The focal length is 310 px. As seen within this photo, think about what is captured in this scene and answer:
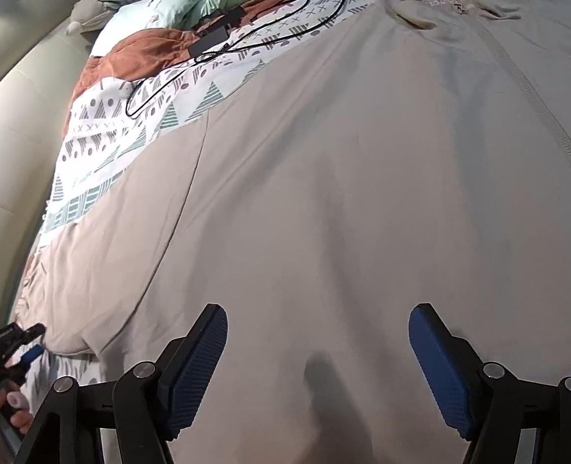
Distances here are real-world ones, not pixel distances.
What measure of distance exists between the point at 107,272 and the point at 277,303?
22.3 cm

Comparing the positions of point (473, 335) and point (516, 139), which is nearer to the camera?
point (473, 335)

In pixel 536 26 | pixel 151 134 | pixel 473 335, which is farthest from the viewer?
pixel 151 134

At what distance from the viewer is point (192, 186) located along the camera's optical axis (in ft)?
0.886

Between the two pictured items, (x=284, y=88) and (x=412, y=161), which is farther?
(x=284, y=88)

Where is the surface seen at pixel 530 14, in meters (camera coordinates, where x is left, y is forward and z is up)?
(-0.236, 0.170, 0.219)

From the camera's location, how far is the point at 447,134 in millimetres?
162

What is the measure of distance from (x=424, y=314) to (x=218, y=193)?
0.193 metres

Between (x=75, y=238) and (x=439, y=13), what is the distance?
1.879 ft

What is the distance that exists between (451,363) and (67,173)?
2.453 ft

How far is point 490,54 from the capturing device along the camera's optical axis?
174mm

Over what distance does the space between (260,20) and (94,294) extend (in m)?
0.499

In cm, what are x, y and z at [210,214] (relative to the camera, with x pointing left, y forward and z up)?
(5.9, 23.5, 1.3)

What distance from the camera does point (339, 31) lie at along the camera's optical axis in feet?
0.930

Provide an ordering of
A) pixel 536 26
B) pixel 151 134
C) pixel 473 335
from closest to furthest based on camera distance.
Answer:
1. pixel 473 335
2. pixel 536 26
3. pixel 151 134

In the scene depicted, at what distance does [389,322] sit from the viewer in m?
0.131

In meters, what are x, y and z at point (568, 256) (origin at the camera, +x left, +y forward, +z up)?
(-0.130, 0.096, -0.012)

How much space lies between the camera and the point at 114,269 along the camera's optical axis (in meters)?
0.281

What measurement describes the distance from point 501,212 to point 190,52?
2.012ft

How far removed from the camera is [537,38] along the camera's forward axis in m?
0.157

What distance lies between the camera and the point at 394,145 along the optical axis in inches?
7.02

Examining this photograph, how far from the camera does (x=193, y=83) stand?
42.3cm
